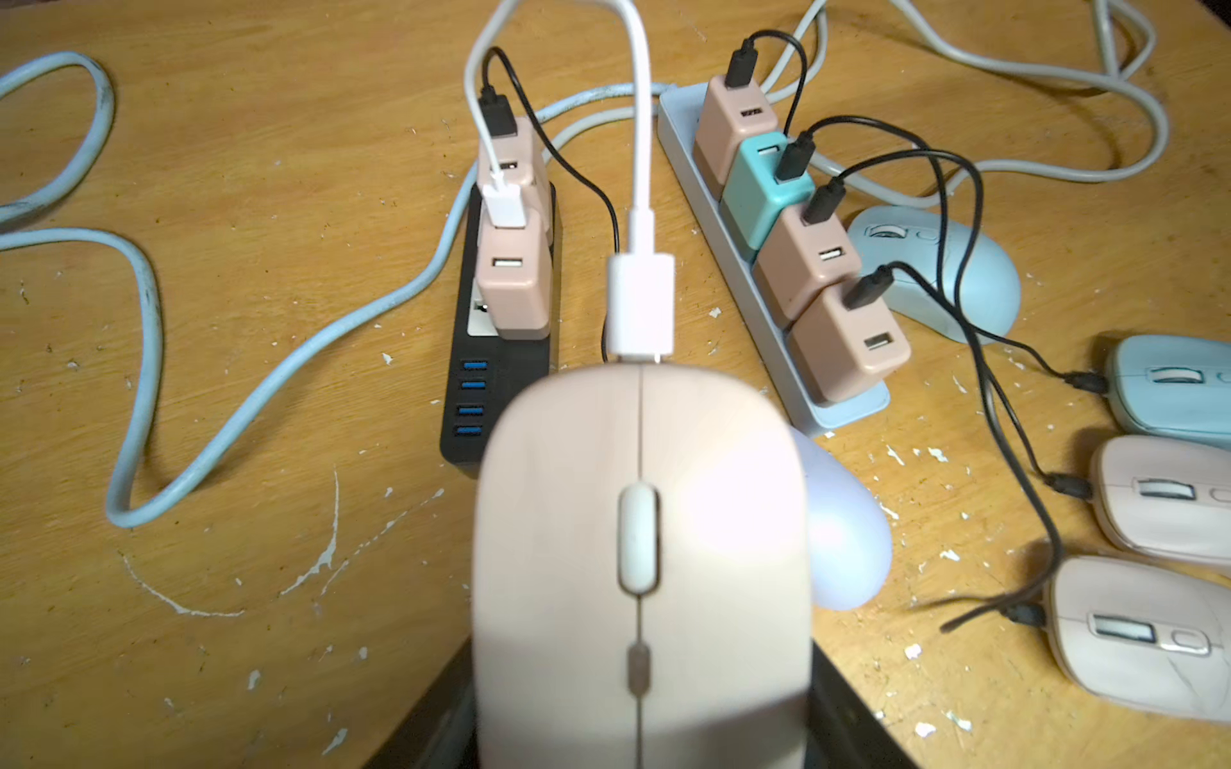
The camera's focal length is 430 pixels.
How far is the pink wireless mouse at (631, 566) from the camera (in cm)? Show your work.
True size ≈ 5.2 cm
Edge pixels: (473, 566), (808, 566)
Size in pixels = 808 - 473 = 335 px
Distance = focal length * true size / size in pixels = 430 * 5.2 / 335 = 6.7 cm
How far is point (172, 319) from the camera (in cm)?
24.1
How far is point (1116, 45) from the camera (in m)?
0.359
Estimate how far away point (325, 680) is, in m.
0.190
